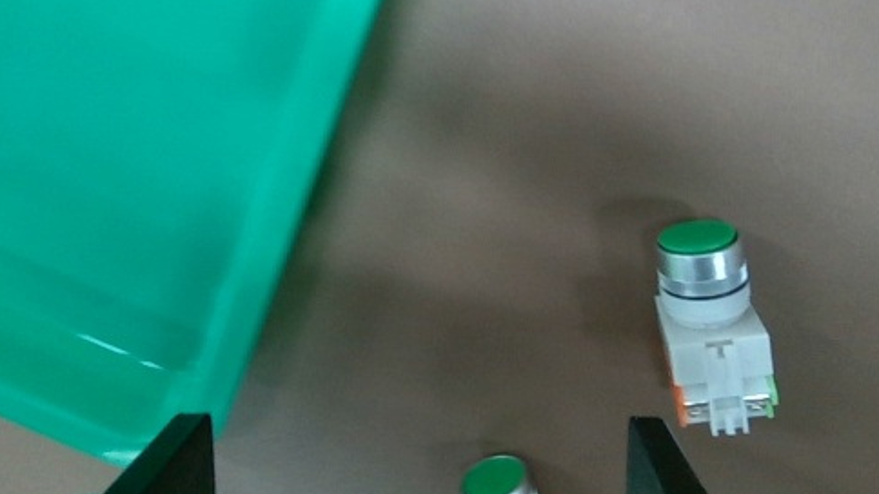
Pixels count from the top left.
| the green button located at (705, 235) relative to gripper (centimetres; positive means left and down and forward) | [-8.7, -3.4, 6.6] |
